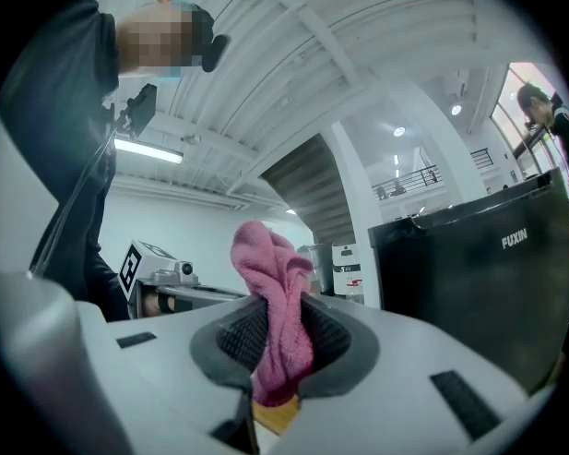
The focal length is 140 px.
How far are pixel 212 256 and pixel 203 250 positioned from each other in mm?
238

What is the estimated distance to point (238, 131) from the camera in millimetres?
1666

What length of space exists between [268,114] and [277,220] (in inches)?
128.24

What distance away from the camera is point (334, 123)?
155.1 centimetres

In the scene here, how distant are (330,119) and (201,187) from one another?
2776mm

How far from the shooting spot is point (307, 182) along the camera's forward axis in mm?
2475

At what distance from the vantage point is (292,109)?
4.717 ft

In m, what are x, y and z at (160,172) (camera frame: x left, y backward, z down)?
(2.311, -1.990, -1.034)

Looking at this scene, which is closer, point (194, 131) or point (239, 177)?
point (194, 131)

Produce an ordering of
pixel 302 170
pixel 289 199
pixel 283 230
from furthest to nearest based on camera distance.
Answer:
pixel 283 230 → pixel 289 199 → pixel 302 170

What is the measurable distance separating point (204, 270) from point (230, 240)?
92.4 cm

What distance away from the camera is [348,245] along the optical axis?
1891 millimetres

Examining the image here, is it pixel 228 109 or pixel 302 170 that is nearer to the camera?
pixel 228 109

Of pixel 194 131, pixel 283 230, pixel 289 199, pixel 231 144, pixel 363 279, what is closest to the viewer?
pixel 363 279

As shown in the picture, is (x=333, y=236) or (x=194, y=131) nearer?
(x=194, y=131)

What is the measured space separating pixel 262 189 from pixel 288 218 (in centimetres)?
203.8

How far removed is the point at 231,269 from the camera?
120.90 inches

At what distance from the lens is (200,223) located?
276.5 cm

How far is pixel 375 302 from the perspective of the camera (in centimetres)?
107.0

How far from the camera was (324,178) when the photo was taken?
2297mm

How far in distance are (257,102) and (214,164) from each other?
4.356 feet

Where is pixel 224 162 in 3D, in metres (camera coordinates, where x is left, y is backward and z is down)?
(1.046, -2.194, -1.128)

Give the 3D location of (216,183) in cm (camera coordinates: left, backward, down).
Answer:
(146.3, -273.6, -94.9)
